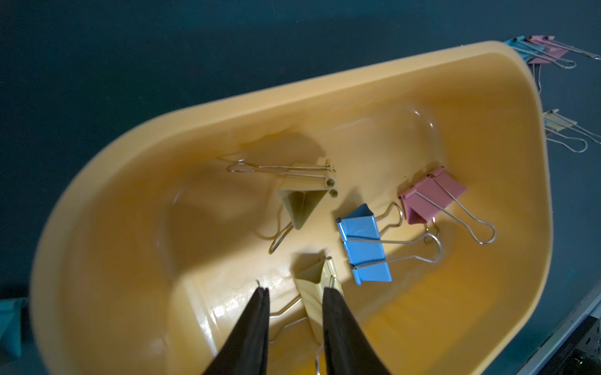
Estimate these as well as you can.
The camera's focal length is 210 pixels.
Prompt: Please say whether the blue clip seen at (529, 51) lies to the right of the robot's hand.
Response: Yep

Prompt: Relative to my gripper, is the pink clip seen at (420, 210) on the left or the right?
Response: right

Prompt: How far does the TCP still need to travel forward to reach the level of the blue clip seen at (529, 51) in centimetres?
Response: 18.9

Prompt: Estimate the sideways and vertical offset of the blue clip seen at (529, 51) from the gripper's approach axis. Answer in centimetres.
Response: right by 24.1 and up by 10.3

